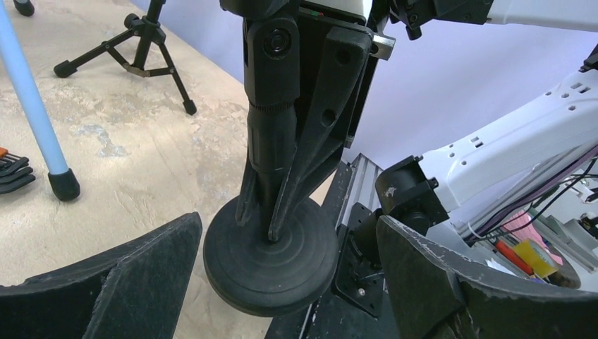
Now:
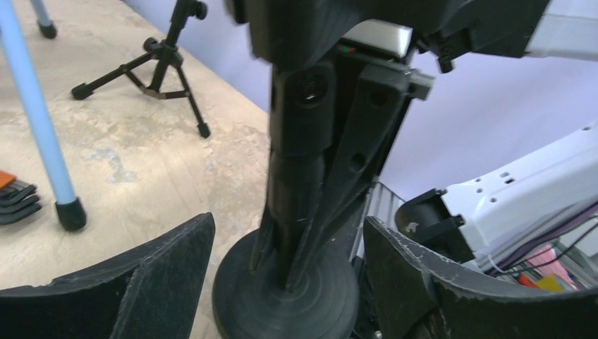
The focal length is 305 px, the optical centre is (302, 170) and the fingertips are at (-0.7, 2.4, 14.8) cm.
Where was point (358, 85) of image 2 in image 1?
[325, 44]
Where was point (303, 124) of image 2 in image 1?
[272, 74]
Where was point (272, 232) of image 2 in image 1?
[254, 184]
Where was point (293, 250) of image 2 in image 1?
[273, 201]
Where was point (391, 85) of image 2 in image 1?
[354, 43]
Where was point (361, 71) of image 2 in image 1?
[327, 32]
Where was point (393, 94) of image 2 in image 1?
[356, 52]
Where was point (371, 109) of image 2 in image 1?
[338, 67]
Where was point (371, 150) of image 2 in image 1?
[340, 105]
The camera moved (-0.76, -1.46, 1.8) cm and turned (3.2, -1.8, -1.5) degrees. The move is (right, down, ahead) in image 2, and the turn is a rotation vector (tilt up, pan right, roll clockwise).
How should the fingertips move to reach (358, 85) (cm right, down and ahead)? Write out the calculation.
Same point in image 1: (325, 44)
Lens distortion: small
Corrected for the turn = (325, 44) rotated by (-3.2, 1.8, 1.5) degrees = (337, 64)
Shift in x = 337 − 358 = -21 px
Pixels from centre = 337 − 302 = 35 px
Depth = (focal length × move right − pixels from centre × move ahead) / shift = (305 × (-0.76) − 35 × 1.8) / (-21) = (-231.8 − 63) / (-21) = -294.8 / (-21) = 14.0 cm
Right of the camera = (x − centre x) × depth / focal length = (358 − 302) × 14.0 / 305 = 2.6 cm
Down from the camera = (y − centre y) × depth / focal length = (85 − 170) × 14.0 / 305 = -3.9 cm
From the fingertips = (right, down, depth) − fingertips = (2.6, -3.9, 14.0) − (-0.7, 2.4, 14.8) = (3.3, -6.3, -0.8) cm
Between the fingers? no
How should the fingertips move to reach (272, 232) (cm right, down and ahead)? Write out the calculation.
Same point in image 1: (254, 184)
Lens distortion: small
Corrected for the turn = (254, 184) rotated by (-3.2, 1.8, 1.5) degrees = (263, 200)
Shift in y = 200 − 232 = -32 px
Pixels from centre = 200 − 170 = 30 px
Depth = (focal length × move down − pixels from centre × move ahead) / shift = (305 × (-1.46) − 30 × 1.8) / (-32) = (-445.3 − 54) / (-32) = -499.3 / (-32) = 15.6 cm
Right of the camera = (x − centre x) × depth / focal length = (272 − 302) × 15.6 / 305 = -1.5 cm
Down from the camera = (y − centre y) × depth / focal length = (232 − 170) × 15.6 / 305 = 3.2 cm
From the fingertips = (right, down, depth) − fingertips = (-1.5, 3.2, 15.6) − (-0.7, 2.4, 14.8) = (-0.8, 0.8, 0.8) cm
Between the fingers? maybe
